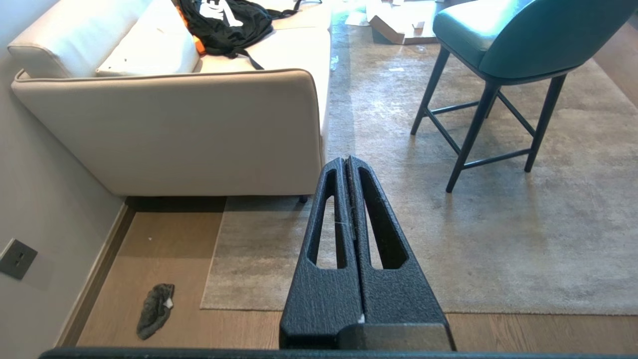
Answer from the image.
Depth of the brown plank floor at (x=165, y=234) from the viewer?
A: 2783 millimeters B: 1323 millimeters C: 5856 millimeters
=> B
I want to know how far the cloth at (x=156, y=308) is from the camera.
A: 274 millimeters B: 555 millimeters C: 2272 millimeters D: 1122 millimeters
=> D
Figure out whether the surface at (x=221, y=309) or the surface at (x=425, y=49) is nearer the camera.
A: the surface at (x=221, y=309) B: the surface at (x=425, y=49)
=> A
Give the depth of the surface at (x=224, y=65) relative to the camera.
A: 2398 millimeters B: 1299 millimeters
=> B
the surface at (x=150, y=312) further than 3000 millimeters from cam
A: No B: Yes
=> A
